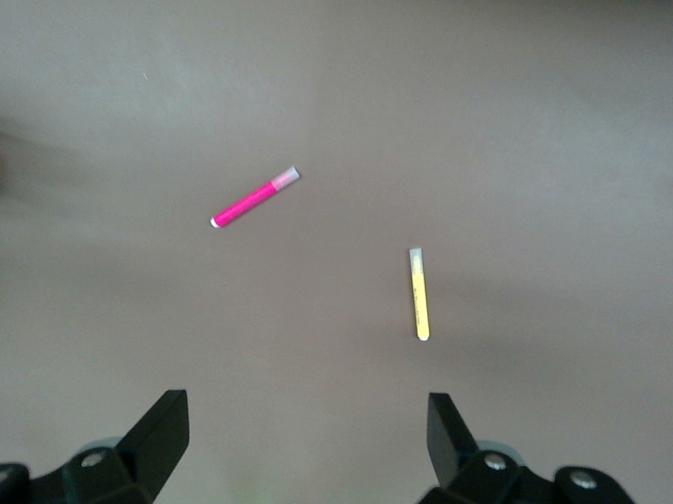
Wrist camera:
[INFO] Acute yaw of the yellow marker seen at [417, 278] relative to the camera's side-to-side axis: 81 deg
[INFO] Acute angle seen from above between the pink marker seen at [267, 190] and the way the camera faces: 59 deg
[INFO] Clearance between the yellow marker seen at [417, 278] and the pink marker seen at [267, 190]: 7.0 in
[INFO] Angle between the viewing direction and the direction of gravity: 12 deg
